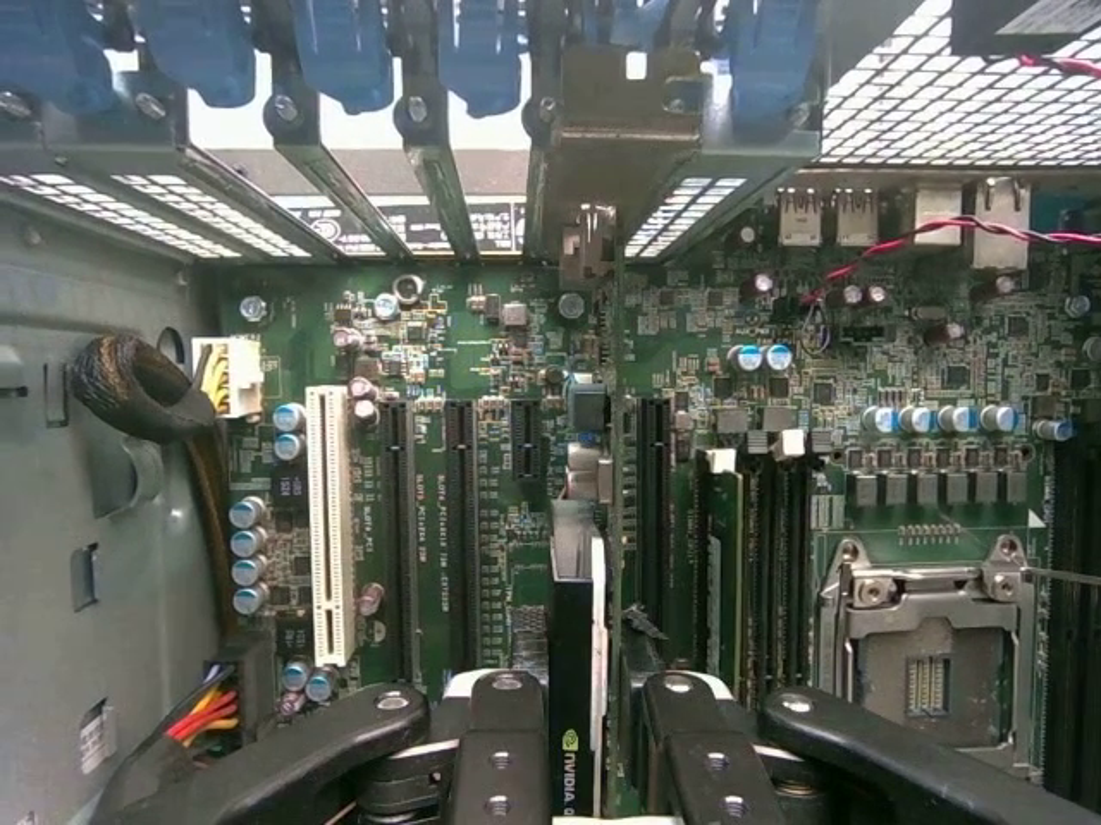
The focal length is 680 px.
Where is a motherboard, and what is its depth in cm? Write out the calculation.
Pixel: (809, 468)
Opposite edges: (234, 538), (1051, 490)
Size in the image = √((1051 - 234)² + (538 - 490)²) = 818 px
Real size ≈ 27.1 cm
Depth = focal length · real size / size in the image = 680 · 27.1 / 818 = 22.5 cm
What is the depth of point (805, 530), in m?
0.22
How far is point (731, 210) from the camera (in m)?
0.15
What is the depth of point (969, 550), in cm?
22.9
